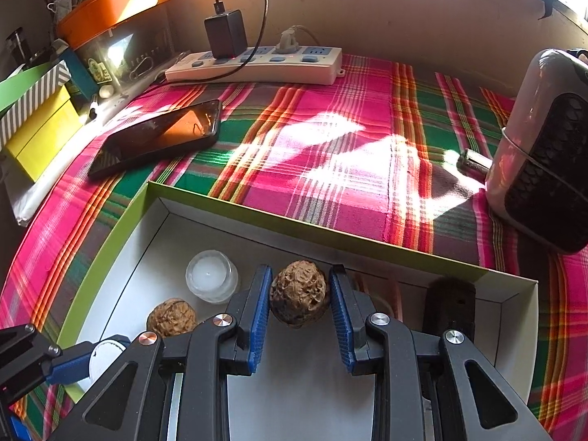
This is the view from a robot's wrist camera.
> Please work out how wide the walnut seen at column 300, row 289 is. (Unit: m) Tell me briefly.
It measures about 0.028 meters.
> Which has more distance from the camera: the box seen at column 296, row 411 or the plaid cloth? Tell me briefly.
The plaid cloth is deeper.
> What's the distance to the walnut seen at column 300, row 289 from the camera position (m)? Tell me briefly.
I'd say 0.101 meters.
